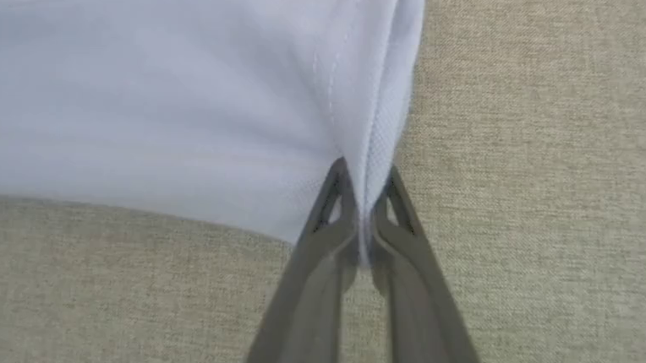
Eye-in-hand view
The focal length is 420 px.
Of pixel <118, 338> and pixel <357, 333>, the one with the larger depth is pixel <118, 338>.
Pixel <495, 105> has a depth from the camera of 0.148 m.
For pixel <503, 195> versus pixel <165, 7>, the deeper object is pixel <165, 7>.
